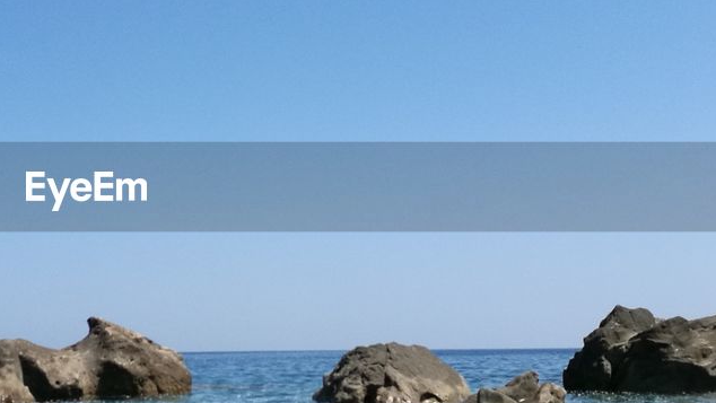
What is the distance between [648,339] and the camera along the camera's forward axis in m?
35.2

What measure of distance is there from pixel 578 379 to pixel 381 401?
13.9 metres

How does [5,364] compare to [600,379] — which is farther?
[600,379]

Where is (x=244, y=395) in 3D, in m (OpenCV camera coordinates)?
(-3.90, 6.64, 33.24)

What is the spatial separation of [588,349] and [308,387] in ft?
35.5

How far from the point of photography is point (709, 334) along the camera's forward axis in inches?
1381

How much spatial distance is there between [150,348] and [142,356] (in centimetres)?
62

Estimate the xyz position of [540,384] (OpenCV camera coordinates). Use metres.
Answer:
(4.44, 4.54, 25.26)

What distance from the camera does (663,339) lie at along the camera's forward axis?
34.7 metres

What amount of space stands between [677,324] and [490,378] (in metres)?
19.4

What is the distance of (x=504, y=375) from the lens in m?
59.2

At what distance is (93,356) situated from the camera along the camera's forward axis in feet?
97.8

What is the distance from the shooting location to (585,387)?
123 feet

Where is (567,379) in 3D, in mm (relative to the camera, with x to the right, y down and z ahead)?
(7830, 6794, 38887)

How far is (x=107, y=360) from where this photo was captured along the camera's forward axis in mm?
29647

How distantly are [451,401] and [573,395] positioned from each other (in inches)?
338

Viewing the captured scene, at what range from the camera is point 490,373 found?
64.2 m

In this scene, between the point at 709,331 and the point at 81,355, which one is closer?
the point at 81,355

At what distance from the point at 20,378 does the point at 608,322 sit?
22476 mm

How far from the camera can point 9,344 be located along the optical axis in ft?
90.4

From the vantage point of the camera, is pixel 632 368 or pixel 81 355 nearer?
pixel 81 355
